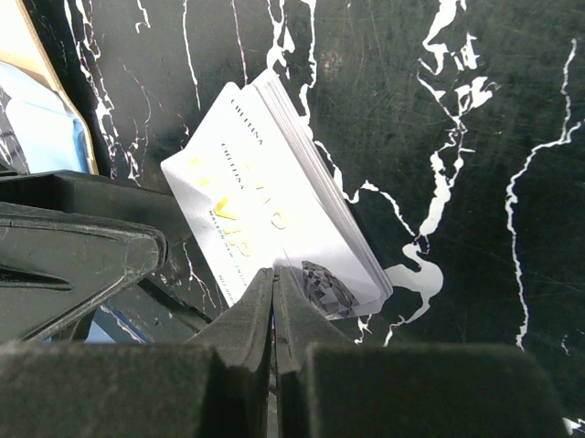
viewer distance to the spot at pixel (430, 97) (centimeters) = 10.2
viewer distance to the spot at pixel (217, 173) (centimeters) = 15.2
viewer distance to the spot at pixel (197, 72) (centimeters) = 15.2
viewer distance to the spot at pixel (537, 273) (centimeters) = 10.4
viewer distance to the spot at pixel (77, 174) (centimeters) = 19.6
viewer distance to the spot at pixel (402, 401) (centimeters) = 3.1
